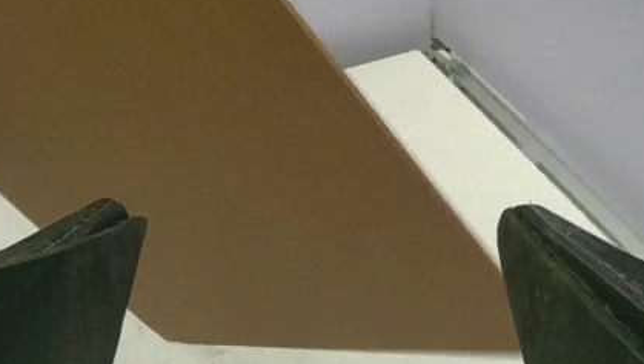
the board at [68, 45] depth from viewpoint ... 11 inches
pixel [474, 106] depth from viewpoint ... 31 inches
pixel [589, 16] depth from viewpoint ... 24 inches
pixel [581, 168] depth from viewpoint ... 28 inches
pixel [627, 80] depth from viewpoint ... 23 inches
